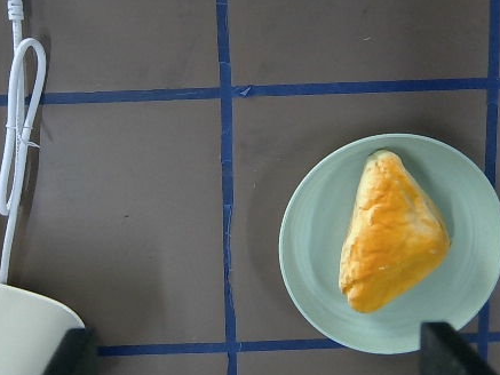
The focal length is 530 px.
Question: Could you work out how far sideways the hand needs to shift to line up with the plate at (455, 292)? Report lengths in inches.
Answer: I'd say 8.0 inches to the right.

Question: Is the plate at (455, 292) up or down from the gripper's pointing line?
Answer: Shift down.

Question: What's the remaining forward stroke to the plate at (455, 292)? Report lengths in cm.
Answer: Approx. 30.9 centimetres.

